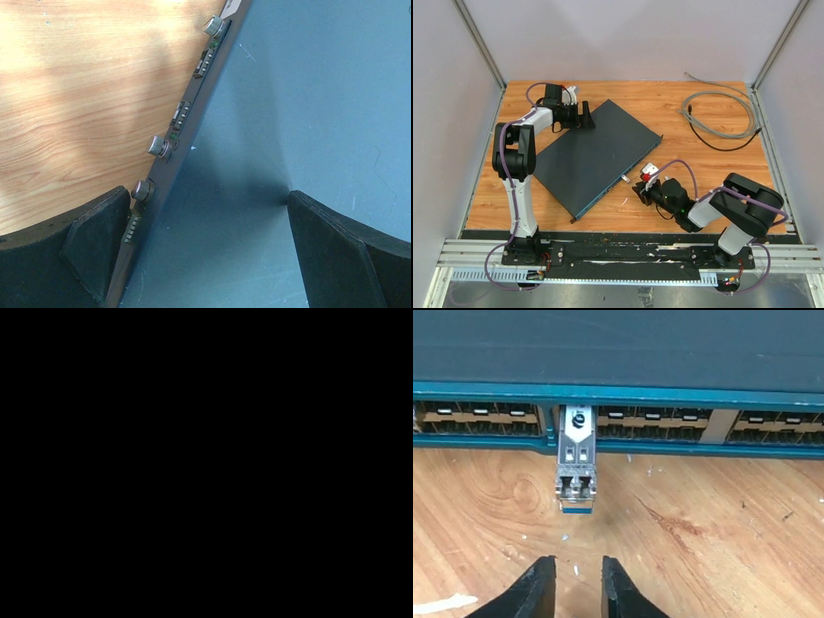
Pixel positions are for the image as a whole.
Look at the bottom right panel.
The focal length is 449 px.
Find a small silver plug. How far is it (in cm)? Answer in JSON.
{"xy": [576, 466], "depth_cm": 15.4}
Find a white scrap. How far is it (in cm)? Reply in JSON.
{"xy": [433, 606], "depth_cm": 16.9}
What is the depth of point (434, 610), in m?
0.168
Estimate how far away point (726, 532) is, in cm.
18.1
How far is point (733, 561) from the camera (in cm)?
17.6
